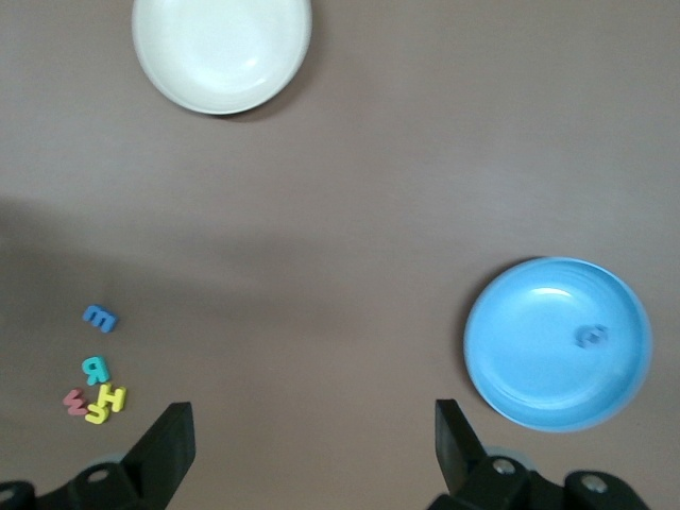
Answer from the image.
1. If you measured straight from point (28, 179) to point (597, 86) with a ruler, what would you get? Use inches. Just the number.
27.0
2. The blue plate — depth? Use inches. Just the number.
18.5
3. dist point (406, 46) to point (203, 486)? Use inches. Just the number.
23.4
